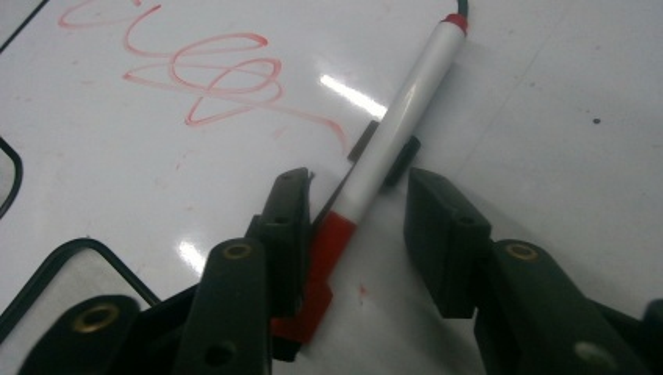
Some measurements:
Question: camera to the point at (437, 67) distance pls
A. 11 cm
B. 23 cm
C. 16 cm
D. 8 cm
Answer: A

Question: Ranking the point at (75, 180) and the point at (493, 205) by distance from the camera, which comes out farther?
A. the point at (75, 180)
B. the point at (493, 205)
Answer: A

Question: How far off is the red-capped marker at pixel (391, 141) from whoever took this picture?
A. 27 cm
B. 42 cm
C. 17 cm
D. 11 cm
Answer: D

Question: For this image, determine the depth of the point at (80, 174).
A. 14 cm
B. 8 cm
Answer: A

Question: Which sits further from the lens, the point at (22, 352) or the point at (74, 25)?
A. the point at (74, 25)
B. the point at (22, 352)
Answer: A

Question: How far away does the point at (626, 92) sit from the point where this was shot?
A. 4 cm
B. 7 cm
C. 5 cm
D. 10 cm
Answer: D

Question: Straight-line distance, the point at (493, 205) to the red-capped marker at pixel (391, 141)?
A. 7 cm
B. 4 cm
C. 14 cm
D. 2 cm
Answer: B

